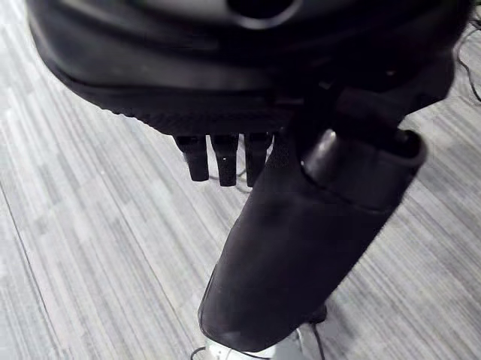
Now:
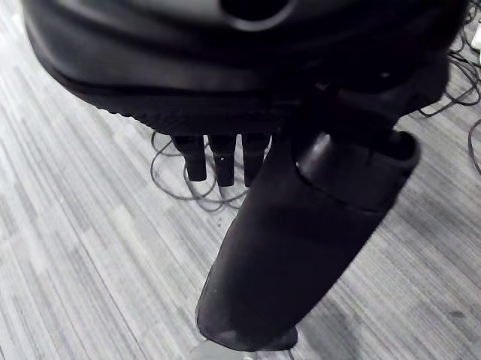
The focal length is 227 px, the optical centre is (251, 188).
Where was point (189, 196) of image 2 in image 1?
hidden
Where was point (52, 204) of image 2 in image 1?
[94, 176]
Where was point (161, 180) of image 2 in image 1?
hidden
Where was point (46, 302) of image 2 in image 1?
[89, 269]
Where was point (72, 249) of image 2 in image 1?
[113, 220]
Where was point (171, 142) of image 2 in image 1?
hidden
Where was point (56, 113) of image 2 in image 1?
hidden
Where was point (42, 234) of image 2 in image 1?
[85, 204]
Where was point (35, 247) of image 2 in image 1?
[78, 216]
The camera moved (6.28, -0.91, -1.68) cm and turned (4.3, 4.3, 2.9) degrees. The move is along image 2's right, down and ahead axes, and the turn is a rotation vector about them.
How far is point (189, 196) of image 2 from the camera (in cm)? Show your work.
Match in image 1: hidden, so can't triangulate
Estimated depth ≈ 69.6 cm
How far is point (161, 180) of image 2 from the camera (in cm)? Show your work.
Match in image 1: hidden, so can't triangulate
Estimated depth ≈ 71.7 cm
